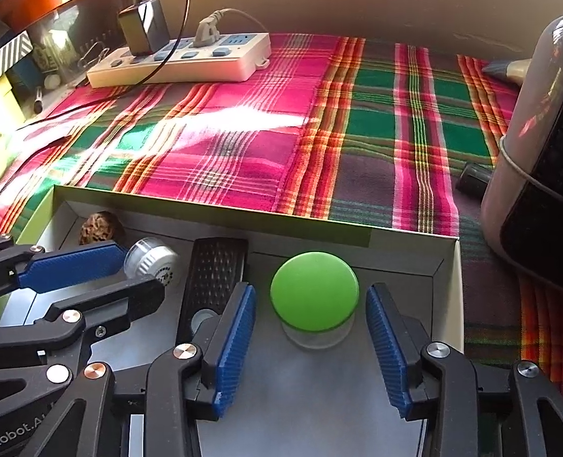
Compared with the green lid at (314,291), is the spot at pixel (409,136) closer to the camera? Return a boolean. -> False
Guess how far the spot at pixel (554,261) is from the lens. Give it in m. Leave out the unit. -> 0.103
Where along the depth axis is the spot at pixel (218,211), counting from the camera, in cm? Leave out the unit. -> 14.0
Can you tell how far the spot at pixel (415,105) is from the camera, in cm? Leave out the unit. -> 22.8
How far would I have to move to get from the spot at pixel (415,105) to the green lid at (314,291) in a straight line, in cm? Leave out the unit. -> 19.7
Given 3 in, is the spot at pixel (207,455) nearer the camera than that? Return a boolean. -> False
